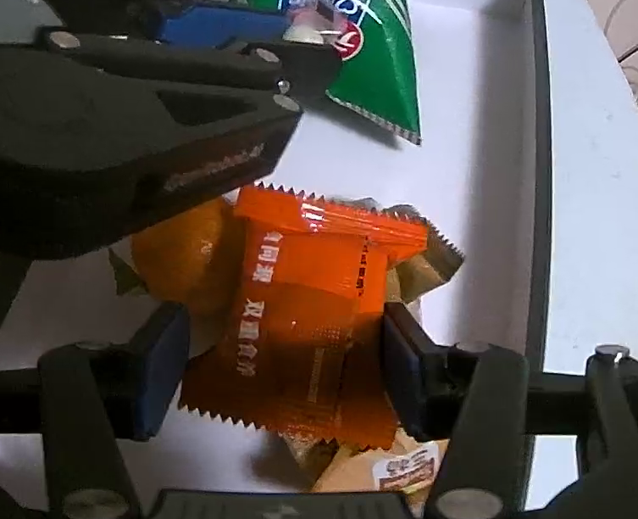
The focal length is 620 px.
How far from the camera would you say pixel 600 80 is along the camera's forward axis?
0.292m

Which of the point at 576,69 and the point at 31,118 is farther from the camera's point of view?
the point at 576,69

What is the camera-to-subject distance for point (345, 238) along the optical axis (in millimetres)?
154

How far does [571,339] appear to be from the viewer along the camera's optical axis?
0.749 ft

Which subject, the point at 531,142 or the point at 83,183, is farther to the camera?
the point at 531,142

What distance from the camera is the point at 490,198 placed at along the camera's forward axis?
25.1 centimetres

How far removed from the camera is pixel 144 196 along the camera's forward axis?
0.106m

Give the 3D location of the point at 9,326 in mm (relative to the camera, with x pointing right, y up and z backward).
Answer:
(-121, -29, -231)

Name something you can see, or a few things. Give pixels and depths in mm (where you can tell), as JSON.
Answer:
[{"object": "white table", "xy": [614, 180], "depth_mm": 263}, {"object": "black-rimmed tray", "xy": [536, 110], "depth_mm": 244}, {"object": "orange packet", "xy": [308, 305], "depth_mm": 146}, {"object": "orange fruit", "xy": [182, 248]}]

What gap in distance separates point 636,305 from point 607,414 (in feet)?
0.597

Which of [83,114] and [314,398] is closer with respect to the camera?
[83,114]

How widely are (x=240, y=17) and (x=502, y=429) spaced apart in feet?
0.518

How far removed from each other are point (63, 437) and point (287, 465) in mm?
145

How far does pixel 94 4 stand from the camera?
0.170 metres

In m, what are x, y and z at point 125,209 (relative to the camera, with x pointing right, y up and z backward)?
(-0.032, 0.008, -0.104)

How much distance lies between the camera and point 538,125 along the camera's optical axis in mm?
240

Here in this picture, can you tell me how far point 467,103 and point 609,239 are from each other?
0.291 feet

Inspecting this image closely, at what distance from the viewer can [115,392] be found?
92 mm
